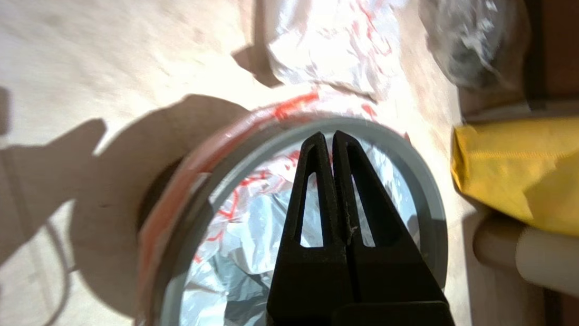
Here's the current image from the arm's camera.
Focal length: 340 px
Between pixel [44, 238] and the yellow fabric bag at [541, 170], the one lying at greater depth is the yellow fabric bag at [541, 170].
